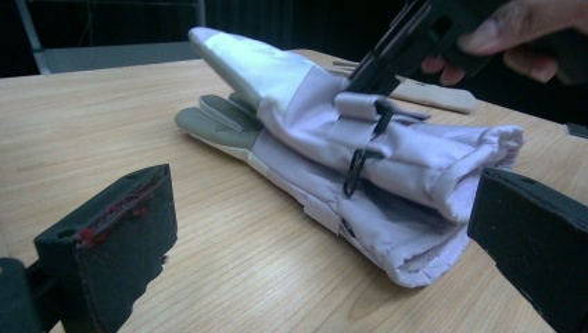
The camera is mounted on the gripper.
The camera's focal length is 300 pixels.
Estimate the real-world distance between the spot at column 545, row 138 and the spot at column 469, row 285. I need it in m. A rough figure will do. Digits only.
0.29
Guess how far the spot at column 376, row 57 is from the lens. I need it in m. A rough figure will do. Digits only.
0.18
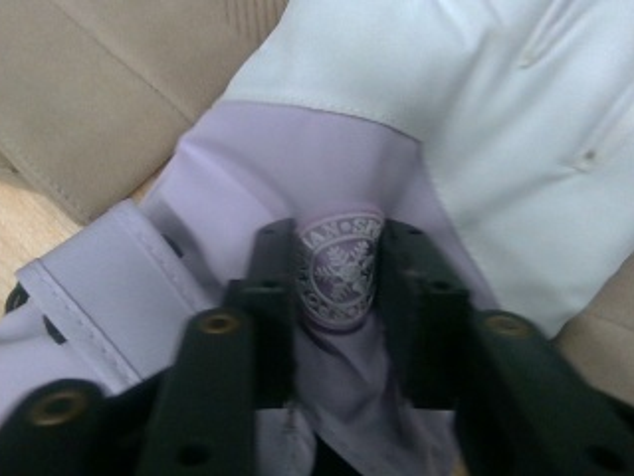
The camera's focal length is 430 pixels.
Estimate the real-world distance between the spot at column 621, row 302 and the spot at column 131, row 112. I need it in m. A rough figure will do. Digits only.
0.15
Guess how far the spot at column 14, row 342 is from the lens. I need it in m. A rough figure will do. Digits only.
0.10
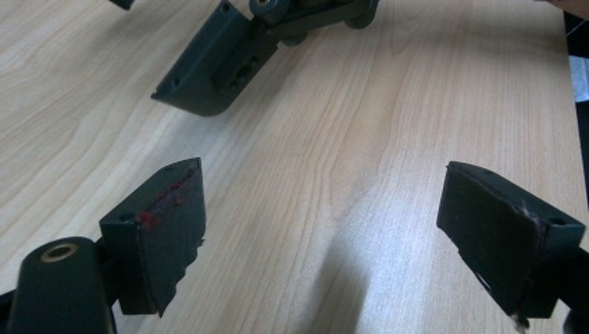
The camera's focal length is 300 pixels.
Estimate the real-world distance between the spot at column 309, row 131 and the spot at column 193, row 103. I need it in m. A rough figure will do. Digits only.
0.07
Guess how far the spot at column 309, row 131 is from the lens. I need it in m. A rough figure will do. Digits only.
0.16
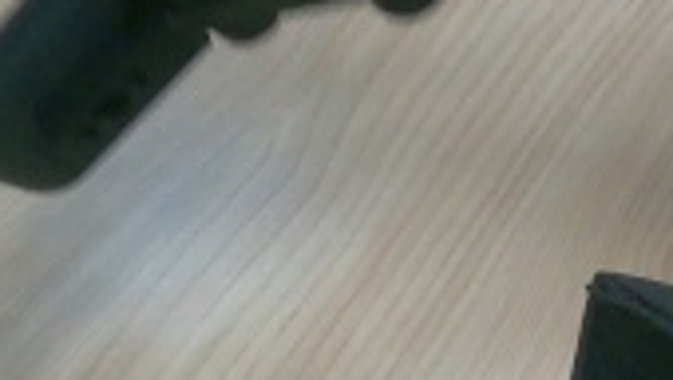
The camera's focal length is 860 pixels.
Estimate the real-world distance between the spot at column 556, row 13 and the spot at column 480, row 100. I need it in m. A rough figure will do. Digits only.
0.05
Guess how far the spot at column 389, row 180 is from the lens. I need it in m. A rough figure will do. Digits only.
0.28
